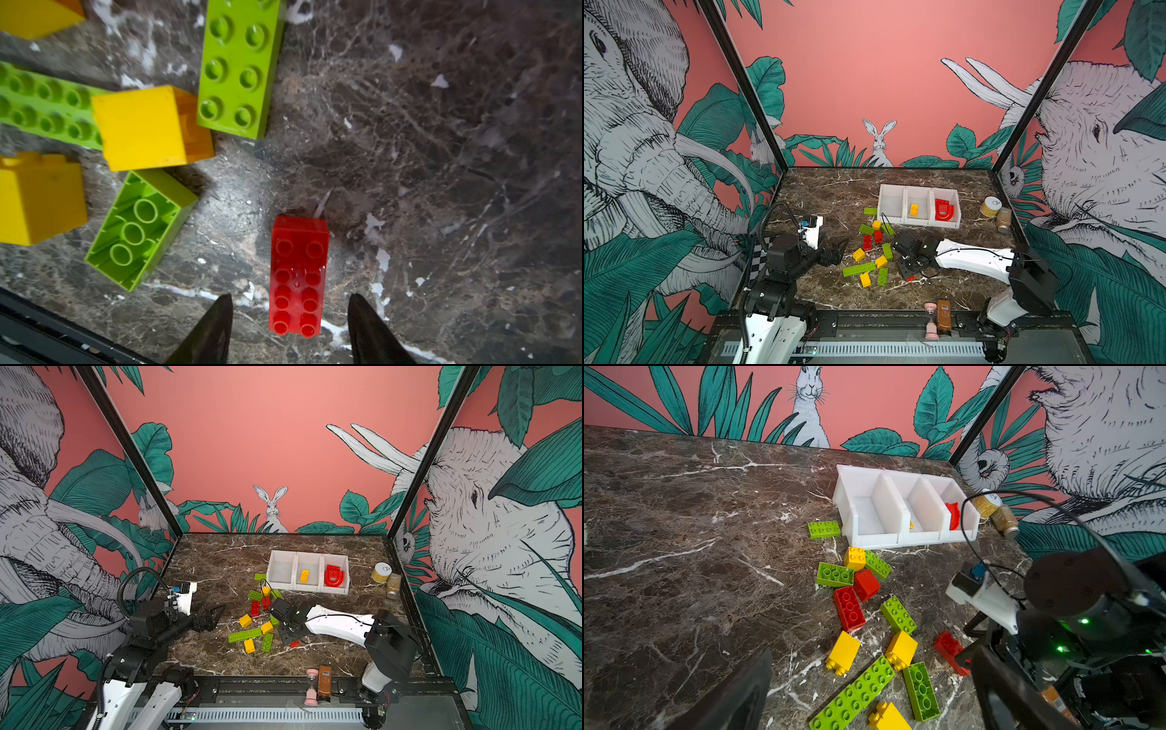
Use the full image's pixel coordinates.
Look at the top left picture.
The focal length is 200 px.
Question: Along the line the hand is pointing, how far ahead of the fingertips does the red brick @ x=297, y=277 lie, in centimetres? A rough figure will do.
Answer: 2 centimetres

